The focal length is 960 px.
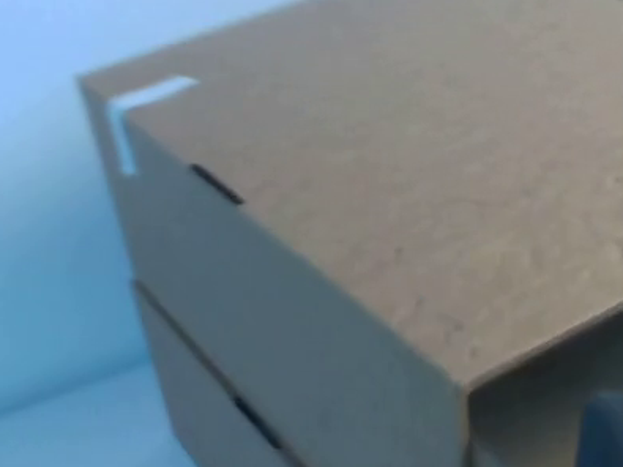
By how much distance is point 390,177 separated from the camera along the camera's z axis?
279 mm

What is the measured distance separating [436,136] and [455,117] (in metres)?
0.013

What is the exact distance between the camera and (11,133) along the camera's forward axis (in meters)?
0.472

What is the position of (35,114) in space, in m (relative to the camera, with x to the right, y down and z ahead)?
(-0.135, -0.058, 0.472)

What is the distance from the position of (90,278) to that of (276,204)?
0.913 feet

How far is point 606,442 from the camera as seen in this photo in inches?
4.16

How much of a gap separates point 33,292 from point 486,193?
1.059 ft

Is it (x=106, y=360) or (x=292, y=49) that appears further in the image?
(x=106, y=360)

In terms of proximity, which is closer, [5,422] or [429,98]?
[429,98]

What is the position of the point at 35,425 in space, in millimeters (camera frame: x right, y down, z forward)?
(-151, 105, 522)

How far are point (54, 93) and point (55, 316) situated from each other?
0.128 metres

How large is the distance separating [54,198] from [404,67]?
9.03 inches

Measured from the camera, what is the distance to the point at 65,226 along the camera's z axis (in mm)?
507

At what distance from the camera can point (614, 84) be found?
1.018 ft

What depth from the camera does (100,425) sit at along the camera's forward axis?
0.514 m

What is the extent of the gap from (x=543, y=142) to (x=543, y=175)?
19 mm

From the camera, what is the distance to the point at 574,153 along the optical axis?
10.89 inches

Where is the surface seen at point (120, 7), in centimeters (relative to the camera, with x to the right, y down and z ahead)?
(-9.2, -10.9, 46.7)

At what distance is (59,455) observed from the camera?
499mm

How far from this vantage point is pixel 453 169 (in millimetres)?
278
